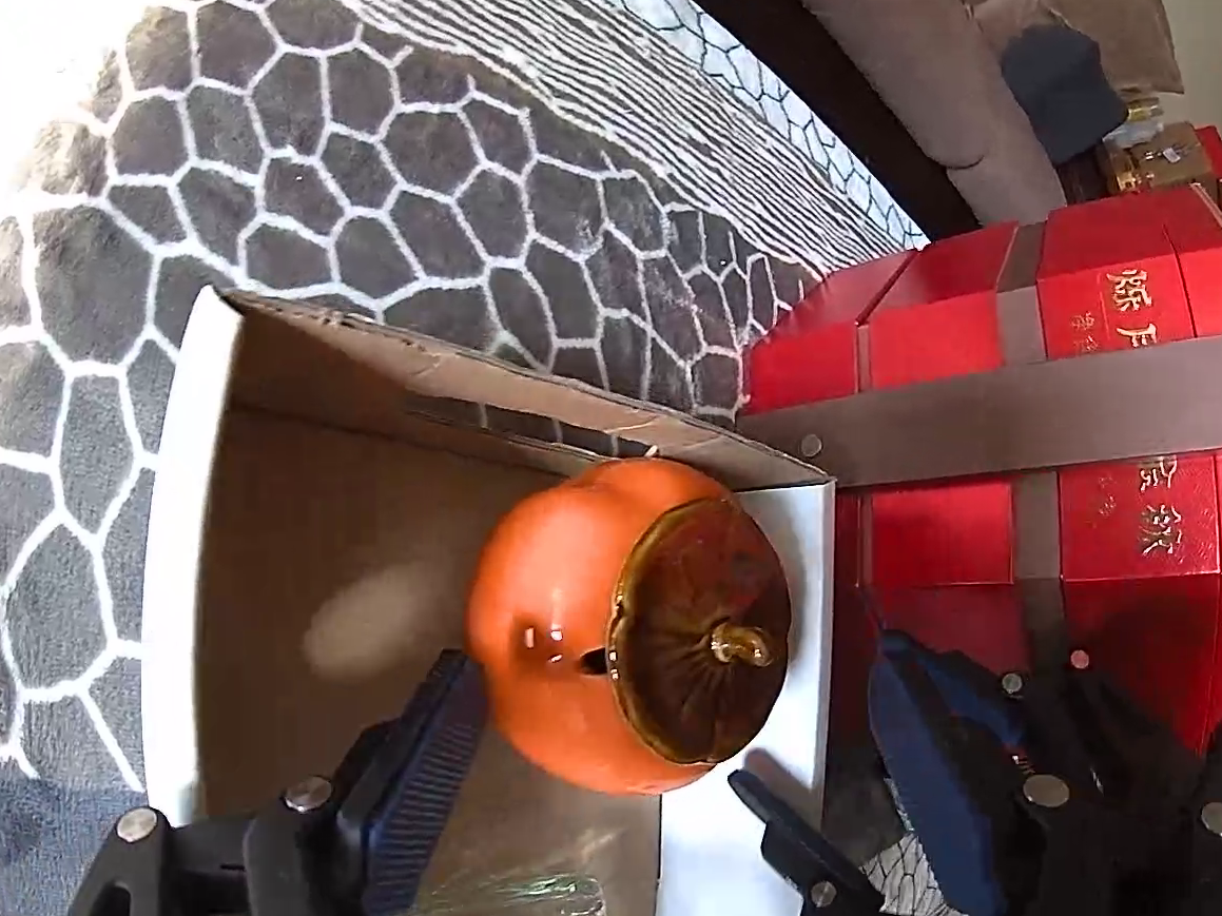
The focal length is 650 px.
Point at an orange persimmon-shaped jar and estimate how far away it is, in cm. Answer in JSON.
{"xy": [631, 606], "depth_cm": 13.6}
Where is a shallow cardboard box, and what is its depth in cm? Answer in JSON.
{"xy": [332, 487], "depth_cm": 15.0}
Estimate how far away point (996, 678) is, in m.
0.188
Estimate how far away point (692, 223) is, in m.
0.266
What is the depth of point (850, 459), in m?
0.235
